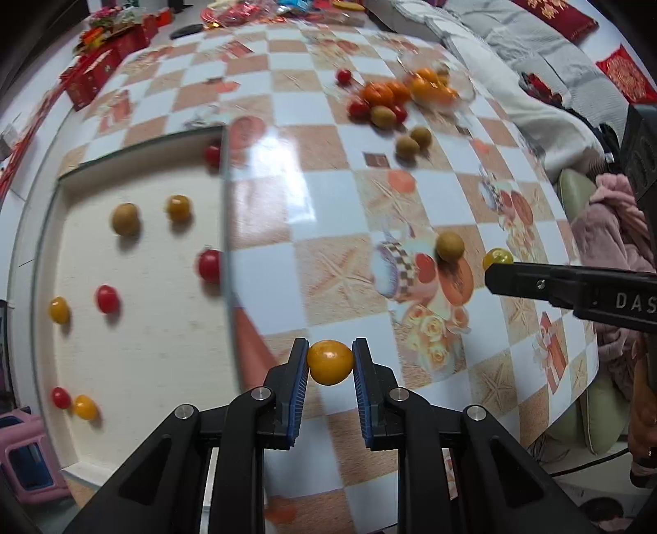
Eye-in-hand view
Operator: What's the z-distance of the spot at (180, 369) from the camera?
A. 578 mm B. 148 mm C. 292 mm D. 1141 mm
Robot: B. 148 mm
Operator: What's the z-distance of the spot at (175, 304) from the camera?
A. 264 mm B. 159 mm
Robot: B. 159 mm
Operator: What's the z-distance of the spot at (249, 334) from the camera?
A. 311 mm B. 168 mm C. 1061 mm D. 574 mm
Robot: B. 168 mm
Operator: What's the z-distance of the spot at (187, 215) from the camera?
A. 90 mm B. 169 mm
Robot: B. 169 mm
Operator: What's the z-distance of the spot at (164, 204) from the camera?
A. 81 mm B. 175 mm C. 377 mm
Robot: B. 175 mm
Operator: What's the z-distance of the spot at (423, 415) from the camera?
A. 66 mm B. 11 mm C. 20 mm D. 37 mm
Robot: A. 66 mm
